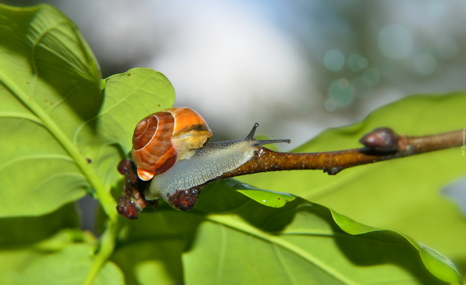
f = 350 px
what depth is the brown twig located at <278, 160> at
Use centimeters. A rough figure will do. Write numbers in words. Nine centimetres.
